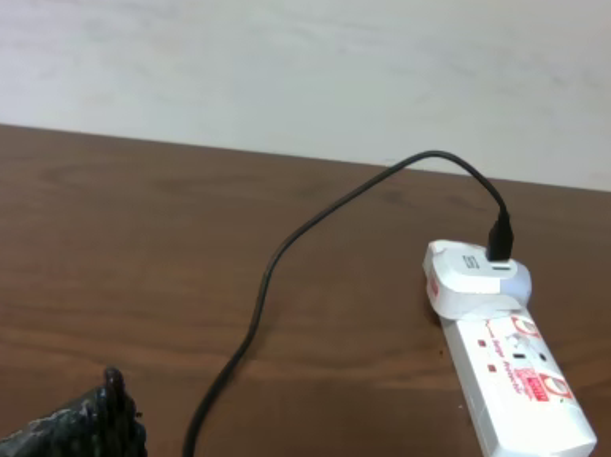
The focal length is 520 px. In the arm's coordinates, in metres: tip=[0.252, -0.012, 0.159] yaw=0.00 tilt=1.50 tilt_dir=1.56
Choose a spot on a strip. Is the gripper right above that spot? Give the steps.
Strip: pixel (521, 391)
Where the gripper would land: below the picture
Offset right in the picture ≈ 0.100 m
Offset up in the picture ≈ 0.151 m
Picture right, in the arm's axes = (cos(yaw), sin(yaw)) = (cos(0.00), sin(0.00)) = (1.000, 0.000)
Picture up, in the arm's axes = (-sin(yaw), cos(yaw)) = (0.000, 1.000)
Move = offset right · picture right + offset up · picture up = 0.100 · (1.000, 0.000) + 0.151 · (0.000, 1.000) = (0.100, 0.151) m
Goal = tip + move = (0.252, -0.012) + (0.100, 0.151) = (0.352, 0.139) m
Distance to move = √(0.100² + 0.151²) = 0.181 m
Lined up (within 0.02 m)? 0.181 ≥ 0.02, so no
